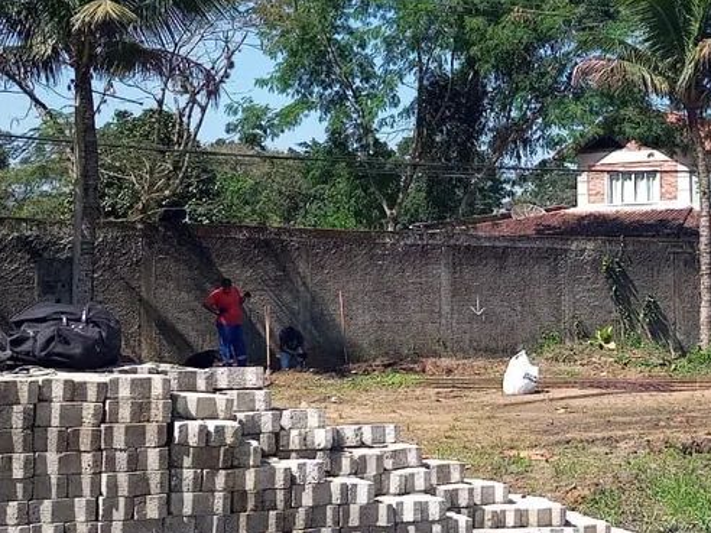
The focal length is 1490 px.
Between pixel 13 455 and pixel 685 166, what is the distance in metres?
36.1

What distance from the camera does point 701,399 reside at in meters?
21.6

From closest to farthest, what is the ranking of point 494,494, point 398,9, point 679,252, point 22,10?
point 494,494
point 22,10
point 679,252
point 398,9

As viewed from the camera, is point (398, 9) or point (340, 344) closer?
point (340, 344)

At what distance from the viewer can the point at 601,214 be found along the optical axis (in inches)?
1518

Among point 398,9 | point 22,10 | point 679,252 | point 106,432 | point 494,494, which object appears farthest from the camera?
point 398,9

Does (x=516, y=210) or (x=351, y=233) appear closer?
(x=351, y=233)

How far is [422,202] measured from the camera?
3898cm

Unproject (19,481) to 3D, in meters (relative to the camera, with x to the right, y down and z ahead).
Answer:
(-1.45, 0.94, 6.70)

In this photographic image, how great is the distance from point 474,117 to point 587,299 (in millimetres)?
12037

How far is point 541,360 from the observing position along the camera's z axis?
2753cm

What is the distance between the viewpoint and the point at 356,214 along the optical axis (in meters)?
38.8

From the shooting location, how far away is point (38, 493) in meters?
6.74

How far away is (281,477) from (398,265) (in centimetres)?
1974

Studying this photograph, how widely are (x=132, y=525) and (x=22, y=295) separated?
1723 centimetres

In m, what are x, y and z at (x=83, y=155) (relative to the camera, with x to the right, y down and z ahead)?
(-4.15, -1.71, 23.50)

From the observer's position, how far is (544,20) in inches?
1492

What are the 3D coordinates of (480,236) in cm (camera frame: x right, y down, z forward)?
(235, -57, 2799)

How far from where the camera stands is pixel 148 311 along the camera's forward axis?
24.5 metres

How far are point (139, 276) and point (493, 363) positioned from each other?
6.80 metres

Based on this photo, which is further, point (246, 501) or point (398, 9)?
point (398, 9)

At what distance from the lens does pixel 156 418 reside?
22.7ft

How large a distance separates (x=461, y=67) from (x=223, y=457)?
3276cm
